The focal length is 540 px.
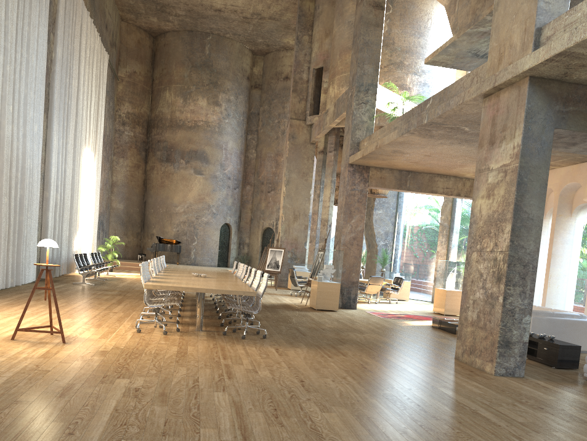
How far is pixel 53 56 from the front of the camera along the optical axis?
15411 mm

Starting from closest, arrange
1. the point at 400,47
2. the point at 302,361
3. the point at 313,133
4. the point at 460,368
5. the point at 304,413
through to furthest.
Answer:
1. the point at 304,413
2. the point at 302,361
3. the point at 460,368
4. the point at 400,47
5. the point at 313,133

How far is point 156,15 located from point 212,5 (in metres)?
3.16

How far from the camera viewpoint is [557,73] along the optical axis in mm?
6946

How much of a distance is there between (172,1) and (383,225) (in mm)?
13167

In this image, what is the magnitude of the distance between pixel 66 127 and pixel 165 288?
1094 centimetres

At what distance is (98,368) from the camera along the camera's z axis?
5.52 meters

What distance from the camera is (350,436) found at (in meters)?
3.99

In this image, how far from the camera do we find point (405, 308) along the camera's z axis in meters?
16.4

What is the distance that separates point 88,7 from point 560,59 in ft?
57.6

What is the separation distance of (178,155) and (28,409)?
2394cm

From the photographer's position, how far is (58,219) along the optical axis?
1615 cm

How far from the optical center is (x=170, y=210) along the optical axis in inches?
1069

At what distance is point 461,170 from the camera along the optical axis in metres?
14.1

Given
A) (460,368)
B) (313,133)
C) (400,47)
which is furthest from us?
(313,133)

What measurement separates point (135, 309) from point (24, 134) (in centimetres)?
517

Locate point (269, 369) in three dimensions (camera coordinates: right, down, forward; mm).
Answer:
(-283, 1730, 6174)

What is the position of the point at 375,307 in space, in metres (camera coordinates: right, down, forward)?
(2.41, 2.55, 15.74)

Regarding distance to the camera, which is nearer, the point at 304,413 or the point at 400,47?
the point at 304,413

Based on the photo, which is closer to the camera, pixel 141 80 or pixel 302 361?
pixel 302 361

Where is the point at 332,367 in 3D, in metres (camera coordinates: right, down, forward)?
(0.49, 1.82, 6.55)

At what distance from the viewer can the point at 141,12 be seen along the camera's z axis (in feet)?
85.5

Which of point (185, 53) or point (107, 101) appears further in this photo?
point (185, 53)
